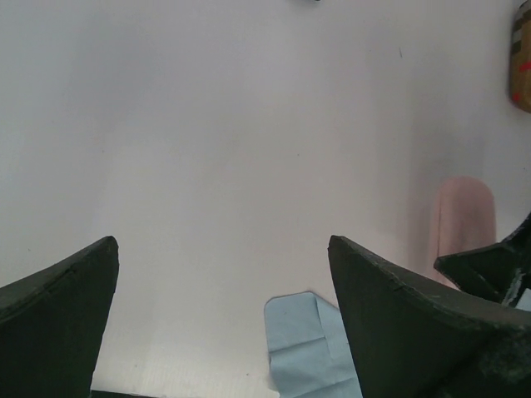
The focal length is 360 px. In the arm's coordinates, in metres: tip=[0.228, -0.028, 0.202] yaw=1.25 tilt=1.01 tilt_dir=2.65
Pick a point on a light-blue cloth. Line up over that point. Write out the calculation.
Light-blue cloth: pixel (312, 370)
Spot straight below the gripper: (170, 241)
Gap right in the image ≈ 0.145 m
Gap up in the image ≈ -0.131 m
Image right, in the arm's axes = (cos(yaw), sin(yaw)) = (cos(1.25), sin(1.25)) = (0.315, 0.949)
Image up, in the arm's axes = (-sin(yaw), cos(yaw)) = (-0.949, 0.315)
Move = gap right · image right + gap up · image up = 0.145 · (0.315, 0.949) + (-0.131) · (-0.949, 0.315) = (0.170, 0.096) m
Target = tip + move = (0.228, -0.028) + (0.170, 0.096) = (0.398, 0.068) m
Distance to move = √(0.170² + 0.096²) = 0.195 m
Lined up before moving (within 0.02 m)? 0.195 ≥ 0.02, so no
